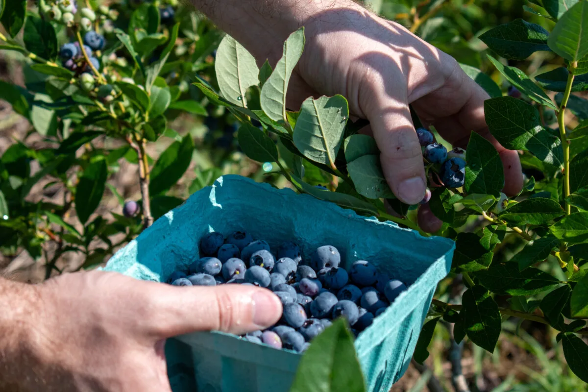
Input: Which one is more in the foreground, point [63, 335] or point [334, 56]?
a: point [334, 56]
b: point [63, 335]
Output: b
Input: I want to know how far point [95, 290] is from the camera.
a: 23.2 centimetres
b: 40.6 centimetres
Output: b
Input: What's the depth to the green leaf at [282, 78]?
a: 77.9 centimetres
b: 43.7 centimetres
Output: b
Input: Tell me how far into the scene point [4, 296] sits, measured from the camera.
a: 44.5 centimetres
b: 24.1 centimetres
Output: a
